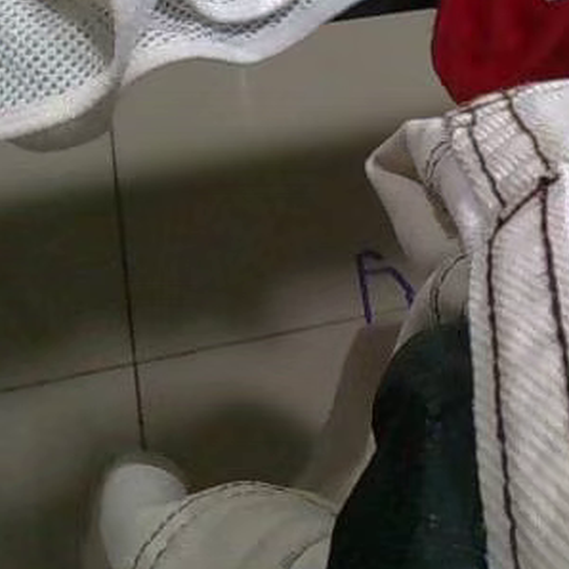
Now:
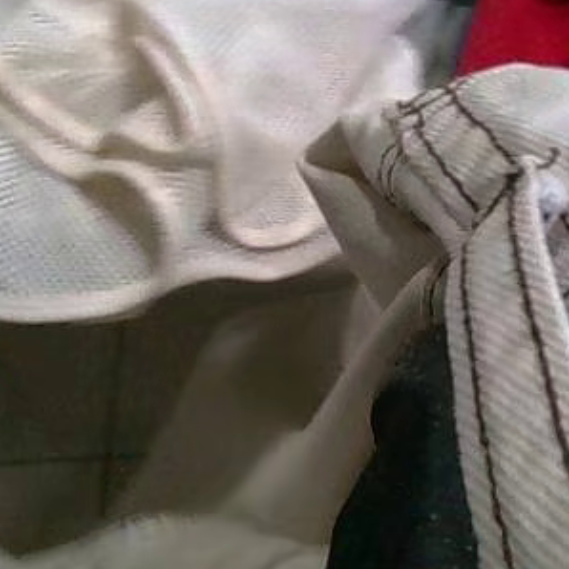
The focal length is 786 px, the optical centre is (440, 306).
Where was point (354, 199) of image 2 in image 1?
moved
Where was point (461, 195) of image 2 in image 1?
moved
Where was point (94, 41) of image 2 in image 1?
out of view
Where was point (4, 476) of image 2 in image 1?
[40, 397]
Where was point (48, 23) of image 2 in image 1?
out of view
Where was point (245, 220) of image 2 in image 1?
out of view
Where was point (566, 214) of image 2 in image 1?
moved
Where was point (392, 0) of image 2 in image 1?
out of view
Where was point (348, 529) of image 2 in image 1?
on the gripper
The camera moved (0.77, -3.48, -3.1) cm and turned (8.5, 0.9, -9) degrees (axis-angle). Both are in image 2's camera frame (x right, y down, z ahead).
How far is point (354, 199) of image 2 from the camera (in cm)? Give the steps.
Match in image 1: it moved, so can't triangulate
Depth ≈ 12.4 cm
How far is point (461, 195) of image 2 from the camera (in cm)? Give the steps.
Match in image 1: it moved, so can't triangulate
Depth ≈ 9.3 cm
